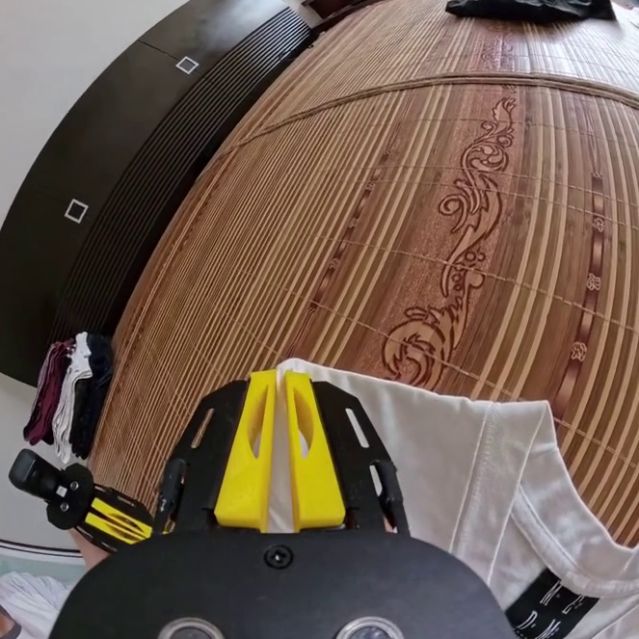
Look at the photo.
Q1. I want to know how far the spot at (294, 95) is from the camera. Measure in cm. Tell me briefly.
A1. Relative to the camera, the spot at (294, 95) sits at a depth of 62.3 cm.

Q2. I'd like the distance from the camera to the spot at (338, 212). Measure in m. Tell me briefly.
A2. The camera is separated from the spot at (338, 212) by 0.318 m.

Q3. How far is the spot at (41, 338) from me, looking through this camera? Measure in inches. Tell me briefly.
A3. Relative to the camera, the spot at (41, 338) sits at a depth of 32.5 in.

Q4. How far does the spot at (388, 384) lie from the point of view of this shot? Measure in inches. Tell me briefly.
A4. Looking through the camera, the spot at (388, 384) is about 7.7 in away.

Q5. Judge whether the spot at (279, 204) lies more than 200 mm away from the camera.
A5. yes

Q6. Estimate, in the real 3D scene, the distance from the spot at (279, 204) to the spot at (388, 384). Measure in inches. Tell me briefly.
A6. The 3D distance between the spot at (279, 204) and the spot at (388, 384) comes to 13.4 in.

